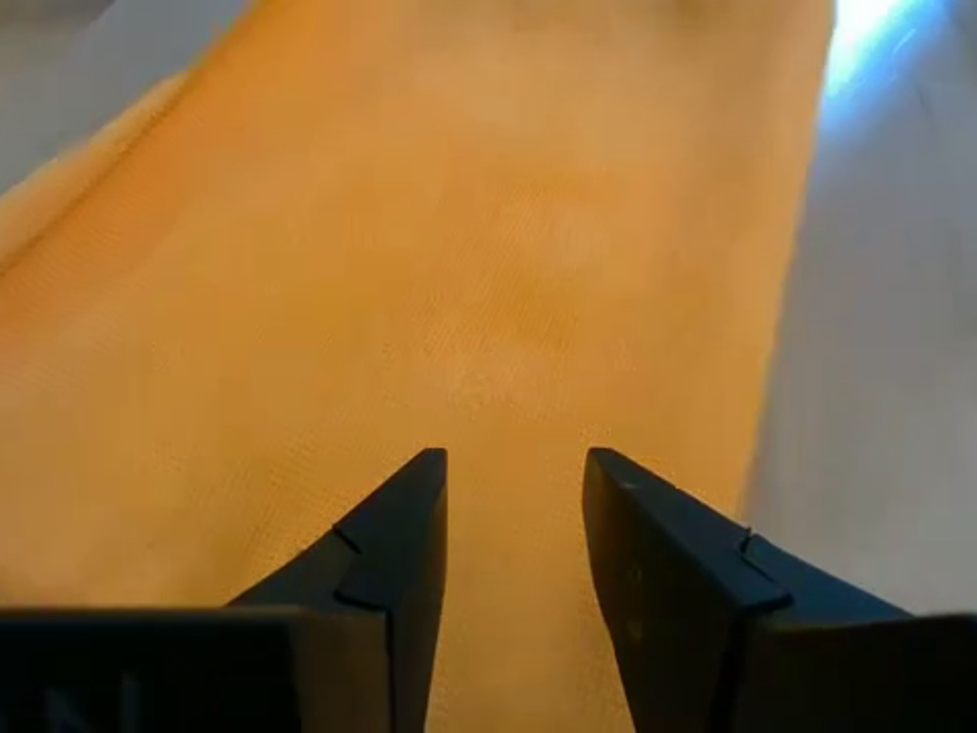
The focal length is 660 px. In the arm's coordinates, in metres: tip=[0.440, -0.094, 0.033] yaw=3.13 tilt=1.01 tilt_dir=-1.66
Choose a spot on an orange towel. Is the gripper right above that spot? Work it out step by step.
Orange towel: pixel (418, 235)
Spot straight below the gripper: (487, 557)
Gap right in the picture ≈ -0.017 m
Gap up in the picture ≈ 0.091 m
Picture right, in the arm's axes = (cos(yaw), sin(yaw)) = (cos(3.13), sin(3.13)) = (-1.000, 0.012)
Picture up, in the arm's axes = (-sin(yaw), cos(yaw)) = (-0.012, -1.000)
Move = gap right × picture right + gap up × picture up = -0.017 × (-1.000, 0.012) + 0.091 × (-0.012, -1.000) = (0.016, -0.091) m
Goal = tip + move = (0.440, -0.094) + (0.016, -0.091) = (0.456, -0.185) m
Length of the move = √(0.016² + (-0.091)²) = 0.092 m
Lined up (within 0.02 m)? 0.092 ≥ 0.02, so no
